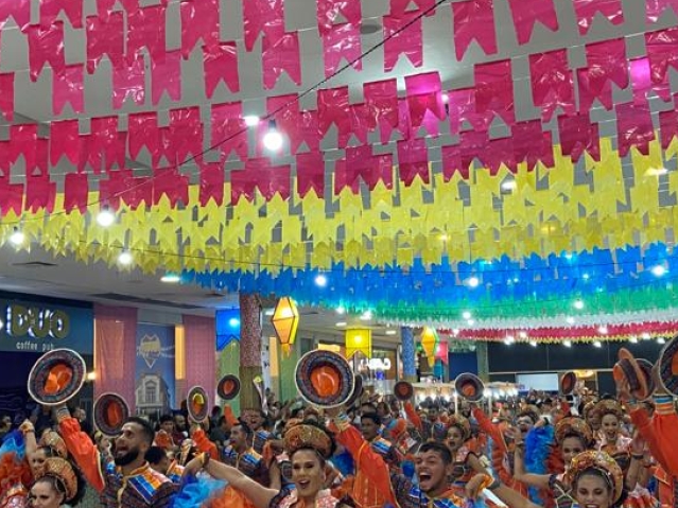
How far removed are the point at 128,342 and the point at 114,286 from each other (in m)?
4.19

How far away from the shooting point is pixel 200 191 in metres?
8.36

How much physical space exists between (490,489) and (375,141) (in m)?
4.95

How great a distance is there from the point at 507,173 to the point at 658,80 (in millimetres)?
4060

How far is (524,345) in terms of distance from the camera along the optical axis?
50.6 meters

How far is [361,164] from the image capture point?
7.37 m

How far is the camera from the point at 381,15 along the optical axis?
6618 mm

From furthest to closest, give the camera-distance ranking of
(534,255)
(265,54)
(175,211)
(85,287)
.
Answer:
(85,287) > (534,255) > (175,211) > (265,54)

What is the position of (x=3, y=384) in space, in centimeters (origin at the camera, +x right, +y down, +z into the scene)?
(-679, 265, 1838)

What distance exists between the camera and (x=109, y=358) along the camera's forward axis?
21392mm

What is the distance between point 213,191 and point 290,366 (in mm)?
24075

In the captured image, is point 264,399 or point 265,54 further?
point 264,399

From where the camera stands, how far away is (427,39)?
23.3 feet

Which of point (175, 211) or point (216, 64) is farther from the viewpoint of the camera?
point (175, 211)

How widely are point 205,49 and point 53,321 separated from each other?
1611 centimetres

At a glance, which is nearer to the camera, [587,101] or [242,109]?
[587,101]

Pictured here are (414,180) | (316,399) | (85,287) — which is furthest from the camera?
(85,287)

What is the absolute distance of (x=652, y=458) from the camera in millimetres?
7049

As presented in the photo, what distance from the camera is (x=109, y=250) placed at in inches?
475

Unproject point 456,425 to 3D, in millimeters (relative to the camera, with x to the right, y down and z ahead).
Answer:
(1237, 1802, 9421)

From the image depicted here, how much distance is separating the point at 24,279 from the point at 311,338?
17.4 m

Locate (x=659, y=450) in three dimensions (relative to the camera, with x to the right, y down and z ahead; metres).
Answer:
(1.34, 0.82, 3.74)

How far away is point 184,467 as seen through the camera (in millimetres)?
5938
